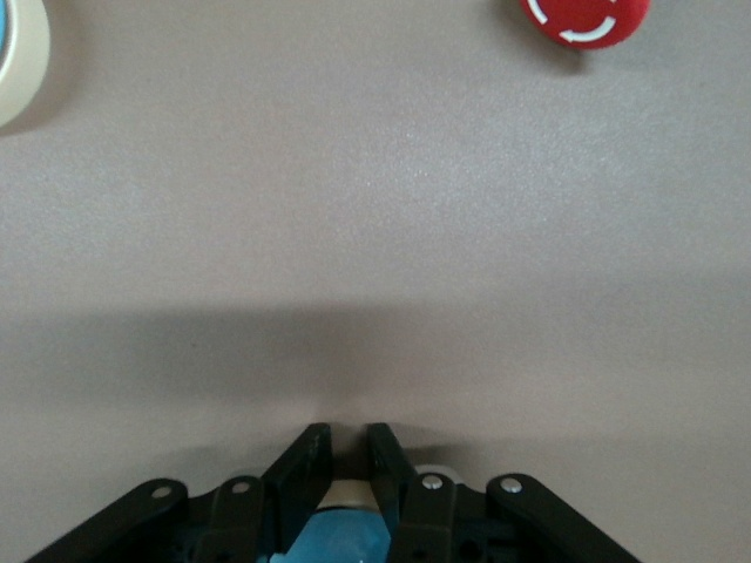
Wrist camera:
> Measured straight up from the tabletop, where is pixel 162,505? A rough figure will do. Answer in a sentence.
Its height is 56 millimetres.
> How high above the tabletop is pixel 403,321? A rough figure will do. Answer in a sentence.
It's 0 millimetres up.
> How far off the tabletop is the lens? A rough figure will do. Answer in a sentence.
It's 149 millimetres up.
